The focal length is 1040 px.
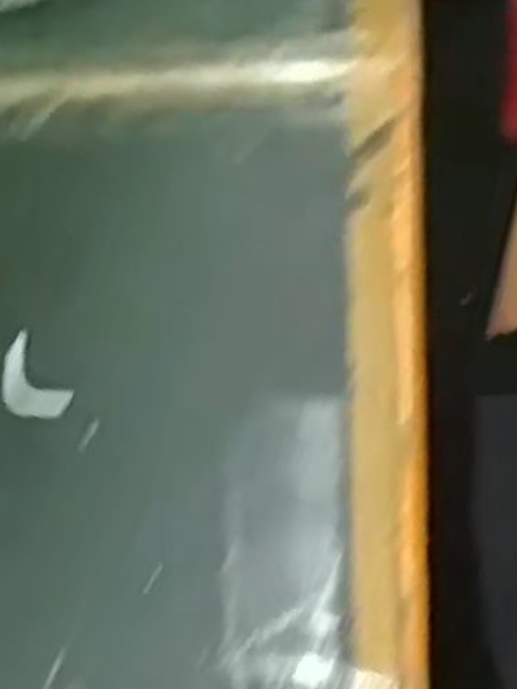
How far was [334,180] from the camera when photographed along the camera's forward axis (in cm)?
43.0

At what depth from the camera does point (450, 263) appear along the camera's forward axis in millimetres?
1141

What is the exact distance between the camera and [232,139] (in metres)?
0.44

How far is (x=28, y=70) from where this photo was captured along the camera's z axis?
48.1 centimetres

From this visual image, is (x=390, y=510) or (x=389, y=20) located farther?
(x=389, y=20)

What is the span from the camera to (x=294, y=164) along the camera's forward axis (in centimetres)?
43.2

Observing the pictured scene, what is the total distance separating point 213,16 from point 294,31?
3.8 centimetres

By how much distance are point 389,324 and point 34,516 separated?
0.16m

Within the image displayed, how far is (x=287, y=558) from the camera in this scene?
0.39 meters

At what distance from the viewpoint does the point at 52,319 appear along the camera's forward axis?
1.417ft

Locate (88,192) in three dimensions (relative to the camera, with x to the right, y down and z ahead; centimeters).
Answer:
(-7.1, -6.4, 44.0)

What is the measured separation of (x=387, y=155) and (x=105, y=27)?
0.15m

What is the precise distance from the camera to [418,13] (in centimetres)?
45.4

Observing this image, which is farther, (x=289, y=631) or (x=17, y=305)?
(x=17, y=305)

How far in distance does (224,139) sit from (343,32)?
0.245 feet

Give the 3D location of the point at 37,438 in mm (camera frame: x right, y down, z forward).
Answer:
(-89, 38, 421)

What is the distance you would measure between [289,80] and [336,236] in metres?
0.08

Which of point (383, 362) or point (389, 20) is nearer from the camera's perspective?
point (383, 362)

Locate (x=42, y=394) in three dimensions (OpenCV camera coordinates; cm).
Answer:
(-8.7, 2.0, 42.5)

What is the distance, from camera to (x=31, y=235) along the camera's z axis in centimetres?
44.4

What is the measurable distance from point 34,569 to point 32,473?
0.04 meters
